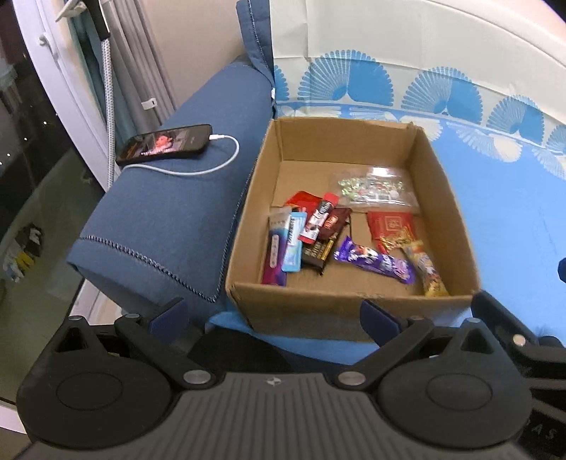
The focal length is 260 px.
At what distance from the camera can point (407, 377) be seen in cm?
5.6

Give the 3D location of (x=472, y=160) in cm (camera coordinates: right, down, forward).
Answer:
(49.2, -18.9, 50.5)

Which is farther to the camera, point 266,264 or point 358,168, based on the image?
point 358,168

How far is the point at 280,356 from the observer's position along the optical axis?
331 mm

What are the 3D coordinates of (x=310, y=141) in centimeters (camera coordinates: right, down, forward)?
(6.6, -18.1, 47.9)

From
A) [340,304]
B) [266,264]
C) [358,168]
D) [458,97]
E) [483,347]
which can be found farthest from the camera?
[458,97]

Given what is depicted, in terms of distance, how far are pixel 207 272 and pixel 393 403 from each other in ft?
1.022

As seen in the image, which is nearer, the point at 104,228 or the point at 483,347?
the point at 483,347

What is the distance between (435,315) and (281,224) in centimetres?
25.6

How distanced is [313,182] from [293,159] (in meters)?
0.075

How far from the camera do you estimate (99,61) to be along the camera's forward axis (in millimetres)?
520

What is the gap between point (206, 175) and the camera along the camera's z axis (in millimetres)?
355

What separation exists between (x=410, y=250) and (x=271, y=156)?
0.901 feet

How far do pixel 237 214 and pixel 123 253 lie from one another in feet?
0.631

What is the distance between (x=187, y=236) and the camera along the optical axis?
316 millimetres

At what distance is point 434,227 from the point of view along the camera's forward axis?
35.2cm

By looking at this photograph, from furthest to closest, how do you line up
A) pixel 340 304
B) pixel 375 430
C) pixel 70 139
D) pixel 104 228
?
pixel 70 139 → pixel 104 228 → pixel 340 304 → pixel 375 430

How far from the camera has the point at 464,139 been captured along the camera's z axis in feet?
1.805

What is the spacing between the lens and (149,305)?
0.279m

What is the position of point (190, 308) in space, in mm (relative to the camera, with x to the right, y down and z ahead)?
(-108, 90, 310)

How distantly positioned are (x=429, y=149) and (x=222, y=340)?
436 mm

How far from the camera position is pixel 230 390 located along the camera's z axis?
5.4 cm

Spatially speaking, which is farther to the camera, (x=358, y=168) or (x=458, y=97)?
(x=458, y=97)
